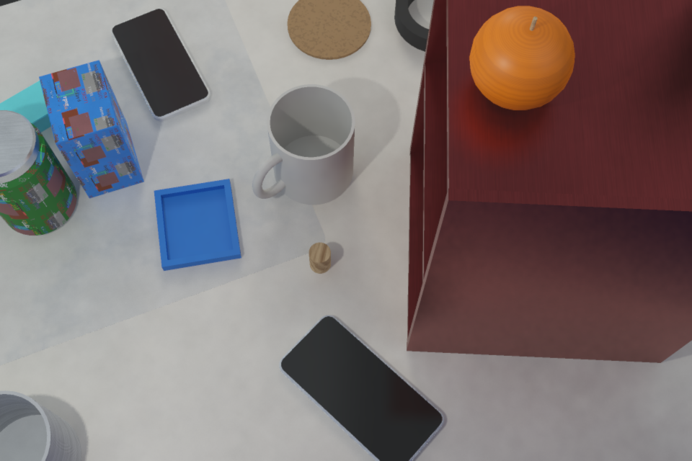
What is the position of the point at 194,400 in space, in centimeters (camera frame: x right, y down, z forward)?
(-14.9, 16.7, 81.3)

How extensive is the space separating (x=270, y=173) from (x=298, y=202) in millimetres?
47

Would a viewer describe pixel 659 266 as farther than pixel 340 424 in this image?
No

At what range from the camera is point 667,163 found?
1.743 feet

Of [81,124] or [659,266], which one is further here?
[81,124]

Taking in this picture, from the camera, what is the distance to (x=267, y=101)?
3.127 ft

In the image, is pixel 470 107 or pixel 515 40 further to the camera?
pixel 470 107

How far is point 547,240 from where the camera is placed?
0.568m

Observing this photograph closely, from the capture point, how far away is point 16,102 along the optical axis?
922 mm

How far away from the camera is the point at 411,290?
852 mm

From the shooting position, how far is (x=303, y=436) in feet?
2.623

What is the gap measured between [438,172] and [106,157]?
347 mm

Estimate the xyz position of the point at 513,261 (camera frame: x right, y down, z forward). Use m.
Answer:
(0.122, 0.022, 0.605)

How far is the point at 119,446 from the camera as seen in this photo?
0.794m

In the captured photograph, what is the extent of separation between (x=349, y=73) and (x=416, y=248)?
0.237 metres

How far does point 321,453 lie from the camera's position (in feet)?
2.603

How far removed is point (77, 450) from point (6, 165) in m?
0.274
